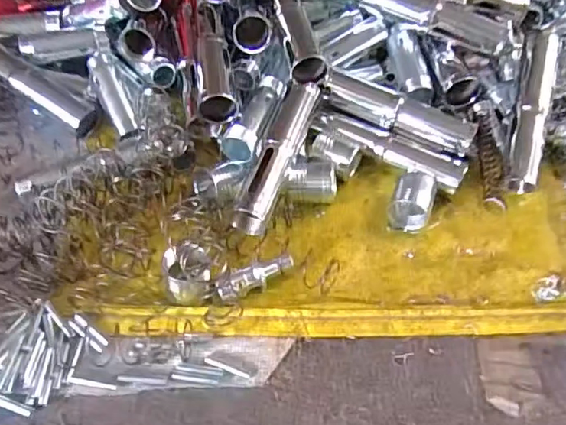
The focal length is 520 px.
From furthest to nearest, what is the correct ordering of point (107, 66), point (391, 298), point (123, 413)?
1. point (107, 66)
2. point (391, 298)
3. point (123, 413)

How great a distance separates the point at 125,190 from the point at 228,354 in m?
0.13

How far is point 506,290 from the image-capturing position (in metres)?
0.35

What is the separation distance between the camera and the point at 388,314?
335mm

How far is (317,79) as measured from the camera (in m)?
0.40

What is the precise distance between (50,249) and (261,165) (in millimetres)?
146

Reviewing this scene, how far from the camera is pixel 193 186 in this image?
0.38 m

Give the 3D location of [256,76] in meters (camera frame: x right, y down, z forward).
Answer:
(-0.021, -0.109, 0.419)

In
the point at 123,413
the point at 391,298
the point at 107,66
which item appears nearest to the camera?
the point at 123,413

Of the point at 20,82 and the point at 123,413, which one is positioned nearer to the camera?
the point at 123,413

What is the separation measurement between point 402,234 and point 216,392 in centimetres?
17.0

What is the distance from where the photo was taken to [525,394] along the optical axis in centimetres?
30.6

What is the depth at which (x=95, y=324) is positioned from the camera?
320mm

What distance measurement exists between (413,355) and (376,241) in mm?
85

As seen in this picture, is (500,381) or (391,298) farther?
(391,298)

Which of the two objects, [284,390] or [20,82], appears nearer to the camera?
[284,390]

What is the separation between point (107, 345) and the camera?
0.32m

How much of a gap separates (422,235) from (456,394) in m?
0.11

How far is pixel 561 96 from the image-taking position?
1.425ft

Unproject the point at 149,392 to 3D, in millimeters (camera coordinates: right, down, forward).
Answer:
(-77, 103, 301)

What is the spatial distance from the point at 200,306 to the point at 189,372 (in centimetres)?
4.3

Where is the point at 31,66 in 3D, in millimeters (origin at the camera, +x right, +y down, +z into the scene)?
(-203, -118, 424)

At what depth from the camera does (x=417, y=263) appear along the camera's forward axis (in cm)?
36.3
